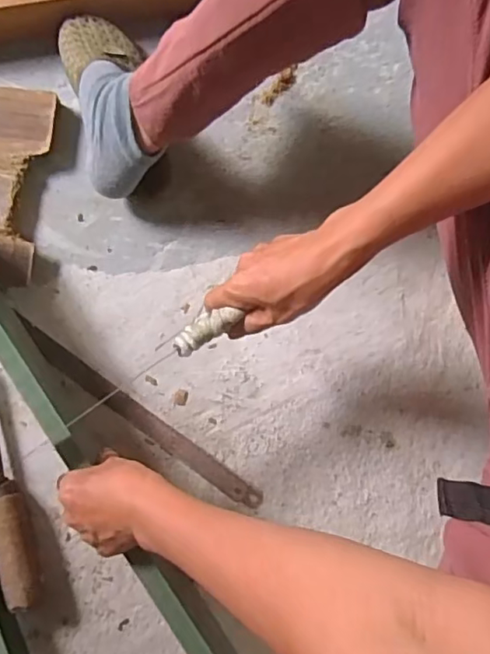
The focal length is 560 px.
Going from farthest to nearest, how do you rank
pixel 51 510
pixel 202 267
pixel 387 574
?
pixel 202 267 > pixel 51 510 > pixel 387 574

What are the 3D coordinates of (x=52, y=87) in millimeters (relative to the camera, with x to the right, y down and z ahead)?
(-219, -273, 627)

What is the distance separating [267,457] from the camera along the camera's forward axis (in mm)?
566

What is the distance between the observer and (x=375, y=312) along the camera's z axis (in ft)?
1.973

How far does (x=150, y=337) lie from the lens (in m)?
0.578

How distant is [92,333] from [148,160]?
0.602ft

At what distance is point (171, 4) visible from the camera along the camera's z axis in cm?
61.7

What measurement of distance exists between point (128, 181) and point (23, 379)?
8.51 inches

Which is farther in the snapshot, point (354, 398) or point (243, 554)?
point (354, 398)

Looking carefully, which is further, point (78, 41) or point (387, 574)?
point (78, 41)

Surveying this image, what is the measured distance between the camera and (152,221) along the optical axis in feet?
1.978

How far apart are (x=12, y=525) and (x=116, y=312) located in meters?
0.226

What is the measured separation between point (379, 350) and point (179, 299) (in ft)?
0.704

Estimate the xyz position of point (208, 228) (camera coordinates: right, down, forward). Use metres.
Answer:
(-0.040, -0.107, 0.608)

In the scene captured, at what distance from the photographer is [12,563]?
49.5cm

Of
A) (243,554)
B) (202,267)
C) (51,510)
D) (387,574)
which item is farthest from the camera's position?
(202,267)

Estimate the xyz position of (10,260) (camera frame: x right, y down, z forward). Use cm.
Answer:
(-23.9, -6.8, 55.9)

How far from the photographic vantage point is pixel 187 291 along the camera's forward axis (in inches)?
23.21

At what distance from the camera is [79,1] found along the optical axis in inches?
23.35

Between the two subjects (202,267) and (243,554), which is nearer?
(243,554)

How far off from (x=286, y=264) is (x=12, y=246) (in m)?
0.311

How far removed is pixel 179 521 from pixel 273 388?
9.26 inches

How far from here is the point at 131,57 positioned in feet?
1.941
